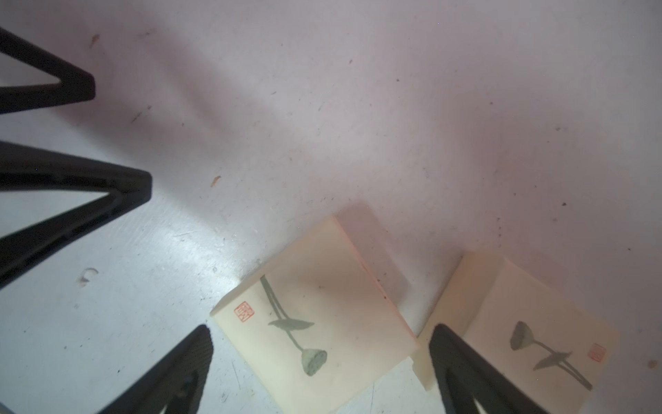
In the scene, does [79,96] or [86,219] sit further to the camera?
[79,96]

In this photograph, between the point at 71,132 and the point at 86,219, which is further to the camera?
the point at 71,132

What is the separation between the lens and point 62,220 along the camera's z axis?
89 mm

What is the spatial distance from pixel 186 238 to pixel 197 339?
0.329ft

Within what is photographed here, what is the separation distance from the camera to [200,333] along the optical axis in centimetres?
8.5

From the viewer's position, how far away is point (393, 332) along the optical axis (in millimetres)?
135

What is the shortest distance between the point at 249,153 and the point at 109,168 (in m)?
0.081

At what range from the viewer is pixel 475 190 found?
0.172 m

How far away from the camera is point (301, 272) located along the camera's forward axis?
0.132 m

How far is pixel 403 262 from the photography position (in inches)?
6.71

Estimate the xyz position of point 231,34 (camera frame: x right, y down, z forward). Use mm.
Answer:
(-63, -112, 162)

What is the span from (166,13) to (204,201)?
4.87 inches

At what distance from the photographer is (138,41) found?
6.29 inches

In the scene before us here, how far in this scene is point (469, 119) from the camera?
17.1 cm

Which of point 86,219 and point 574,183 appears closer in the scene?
point 86,219

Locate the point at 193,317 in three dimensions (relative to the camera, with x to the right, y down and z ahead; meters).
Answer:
(-0.092, 0.074, 0.166)

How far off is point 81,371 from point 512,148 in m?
0.345

